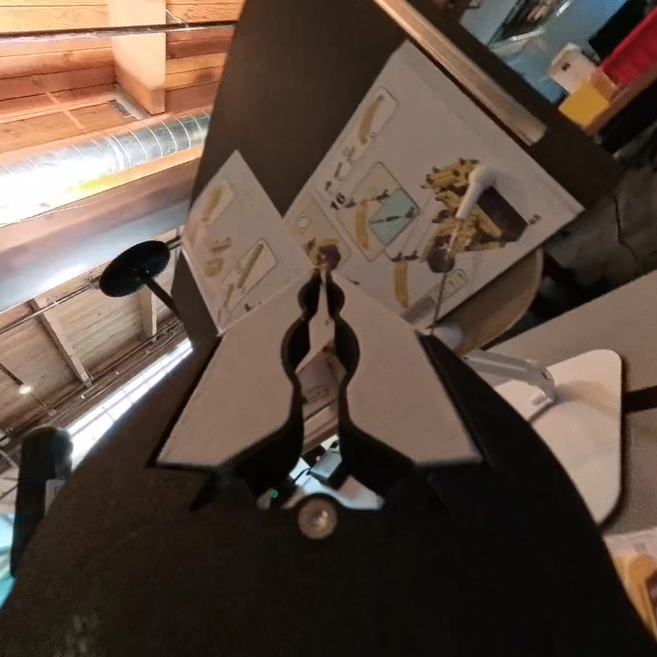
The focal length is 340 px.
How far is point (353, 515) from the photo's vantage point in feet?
0.181

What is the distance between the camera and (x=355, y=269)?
0.680 feet

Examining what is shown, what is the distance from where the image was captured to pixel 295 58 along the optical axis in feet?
0.701

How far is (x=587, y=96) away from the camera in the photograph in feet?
3.465

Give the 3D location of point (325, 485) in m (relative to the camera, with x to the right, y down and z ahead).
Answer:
(-0.006, 0.267, 0.606)

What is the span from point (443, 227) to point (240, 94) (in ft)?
0.711

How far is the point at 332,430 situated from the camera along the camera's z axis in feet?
0.856

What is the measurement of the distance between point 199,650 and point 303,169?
0.775 feet

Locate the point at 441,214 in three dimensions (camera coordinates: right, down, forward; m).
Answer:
(0.057, -0.058, 0.165)

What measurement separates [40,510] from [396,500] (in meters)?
0.339

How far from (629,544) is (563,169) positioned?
0.189 meters

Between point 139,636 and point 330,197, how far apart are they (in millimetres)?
209

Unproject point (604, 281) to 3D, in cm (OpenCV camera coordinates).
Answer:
(154.4, -27.7, 187.9)

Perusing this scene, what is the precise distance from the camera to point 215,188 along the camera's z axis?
1.036ft

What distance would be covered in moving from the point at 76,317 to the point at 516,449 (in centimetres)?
530.8

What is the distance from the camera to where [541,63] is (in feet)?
14.365

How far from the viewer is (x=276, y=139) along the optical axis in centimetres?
24.1

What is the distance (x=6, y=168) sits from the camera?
1708 millimetres
